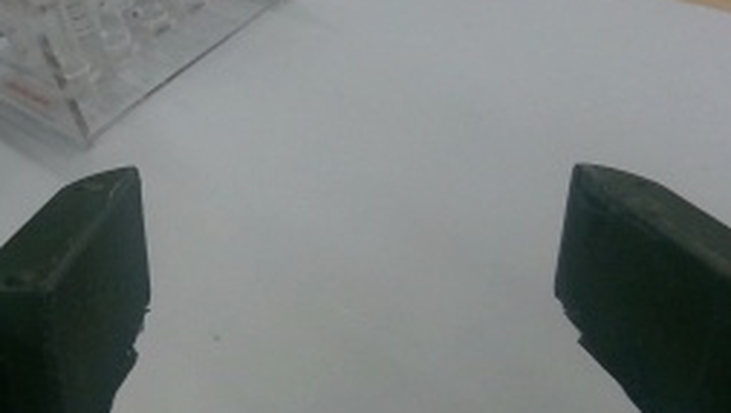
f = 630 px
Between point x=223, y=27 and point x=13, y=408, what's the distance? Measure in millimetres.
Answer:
296 millimetres
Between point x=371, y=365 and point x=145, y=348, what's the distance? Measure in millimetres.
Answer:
77 millimetres
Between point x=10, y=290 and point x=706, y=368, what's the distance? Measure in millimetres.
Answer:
80 millimetres
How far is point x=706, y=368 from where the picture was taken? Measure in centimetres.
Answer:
7.7 centimetres
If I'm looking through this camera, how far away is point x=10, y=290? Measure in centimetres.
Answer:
6.5 centimetres
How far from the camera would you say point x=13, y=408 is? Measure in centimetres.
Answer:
6.9 centimetres
